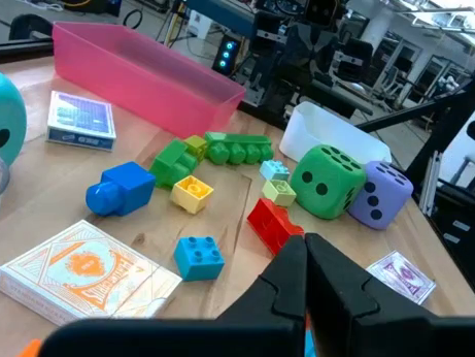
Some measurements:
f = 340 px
1. Is the gripper to the left of the yellow block at 192,192 in the image? Answer yes or no.
No
2. How far must the jaws travel forward to reach the level of the yellow block at 192,192 in centimeters? Leave out the unit.
22.7
